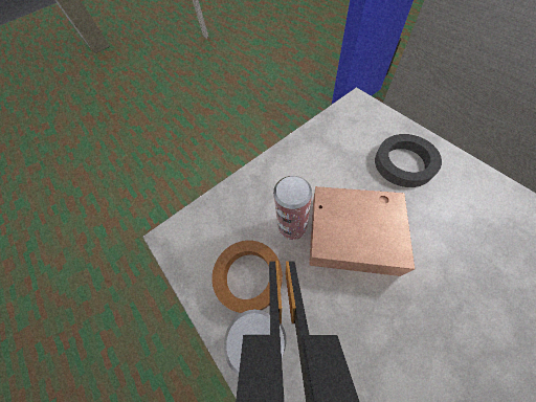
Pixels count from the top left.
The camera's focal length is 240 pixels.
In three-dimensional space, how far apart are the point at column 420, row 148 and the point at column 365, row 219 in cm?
About 22.4 cm
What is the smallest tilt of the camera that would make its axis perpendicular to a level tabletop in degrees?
About 28 deg
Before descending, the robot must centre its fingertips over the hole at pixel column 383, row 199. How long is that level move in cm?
About 22.6 cm
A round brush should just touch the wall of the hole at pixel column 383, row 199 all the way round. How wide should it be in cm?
About 1.6 cm
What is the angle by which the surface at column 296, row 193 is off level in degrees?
About 0 deg
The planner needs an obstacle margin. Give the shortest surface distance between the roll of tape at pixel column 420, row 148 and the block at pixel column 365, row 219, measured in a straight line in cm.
About 5.0 cm
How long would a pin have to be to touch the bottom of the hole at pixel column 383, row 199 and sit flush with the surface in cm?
About 0.5 cm
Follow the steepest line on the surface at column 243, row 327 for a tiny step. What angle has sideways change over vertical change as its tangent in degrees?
About 90 deg
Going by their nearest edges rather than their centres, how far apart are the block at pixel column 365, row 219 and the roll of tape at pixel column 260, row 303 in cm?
About 4.7 cm
